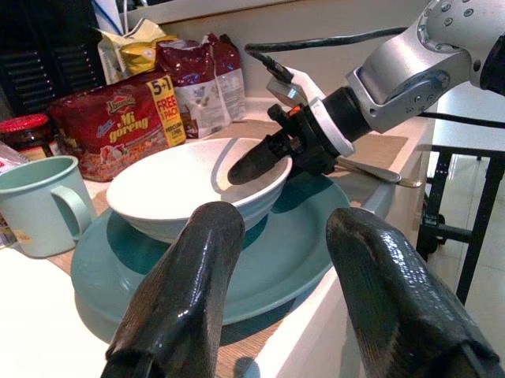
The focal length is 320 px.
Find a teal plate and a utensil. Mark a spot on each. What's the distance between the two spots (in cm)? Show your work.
Teal plate: at (285, 257), depth ~ 24.6 cm
Utensil: at (156, 193), depth ~ 31.9 cm
Gap in the image plane ~ 13.0 cm
Depth gap = 31.9 - 24.6 = 7.3 cm
Total distance = sqrt(gap in the image plane**2 + depth gap**2) = sqrt(13.0**2 + 7.3**2) = 14.9 cm
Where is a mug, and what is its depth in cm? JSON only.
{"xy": [46, 205], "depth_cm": 29.1}
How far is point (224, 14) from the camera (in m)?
0.60
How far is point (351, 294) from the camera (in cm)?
8.4
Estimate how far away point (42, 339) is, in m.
0.23
